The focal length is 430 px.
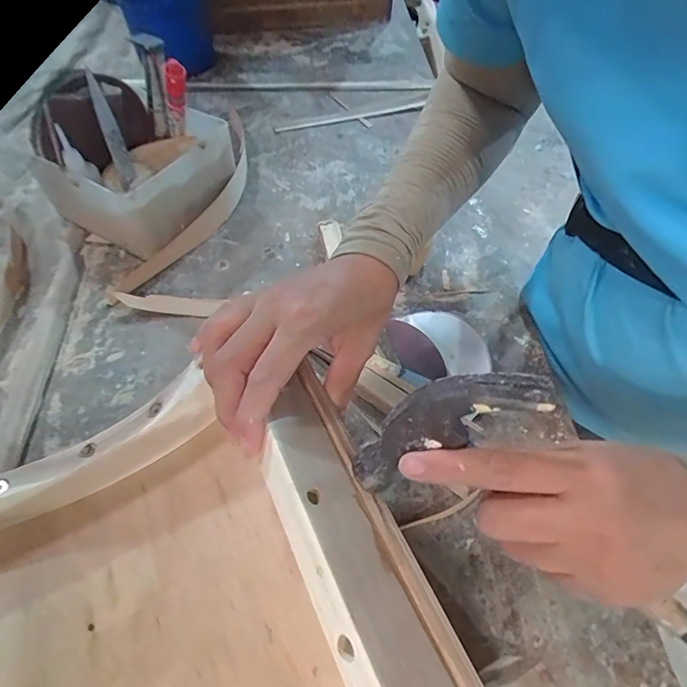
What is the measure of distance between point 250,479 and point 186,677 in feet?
0.38

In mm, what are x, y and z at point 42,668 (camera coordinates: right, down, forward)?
(-181, 195, 259)

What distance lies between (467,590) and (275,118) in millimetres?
629

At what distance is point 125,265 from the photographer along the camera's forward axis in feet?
1.55

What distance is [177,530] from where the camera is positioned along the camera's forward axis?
11.54 inches

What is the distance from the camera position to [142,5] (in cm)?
55.1

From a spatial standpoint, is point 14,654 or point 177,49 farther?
point 177,49

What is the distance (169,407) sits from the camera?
28.4 cm

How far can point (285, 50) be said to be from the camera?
0.75m

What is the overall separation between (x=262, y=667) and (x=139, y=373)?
0.25 metres

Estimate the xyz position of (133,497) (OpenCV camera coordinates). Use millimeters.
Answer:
(-152, 111, 312)

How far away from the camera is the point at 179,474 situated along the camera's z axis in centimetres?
31.1

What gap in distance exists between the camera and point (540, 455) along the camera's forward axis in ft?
0.64

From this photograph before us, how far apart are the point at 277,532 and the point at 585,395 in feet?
0.93

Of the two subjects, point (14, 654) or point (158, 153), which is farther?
point (158, 153)

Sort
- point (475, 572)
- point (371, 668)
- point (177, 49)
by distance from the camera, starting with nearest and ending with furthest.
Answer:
point (371, 668)
point (475, 572)
point (177, 49)

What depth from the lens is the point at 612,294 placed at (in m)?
0.30

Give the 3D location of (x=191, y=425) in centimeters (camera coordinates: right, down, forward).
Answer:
(-10.8, 5.9, 30.7)

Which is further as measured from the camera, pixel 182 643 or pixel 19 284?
pixel 19 284

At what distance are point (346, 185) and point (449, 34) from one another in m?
0.25

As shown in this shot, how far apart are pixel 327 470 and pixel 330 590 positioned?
0.189ft

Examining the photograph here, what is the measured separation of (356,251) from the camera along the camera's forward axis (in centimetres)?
28.1

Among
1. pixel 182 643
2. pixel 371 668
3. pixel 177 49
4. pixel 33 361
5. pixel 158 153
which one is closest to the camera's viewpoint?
pixel 371 668
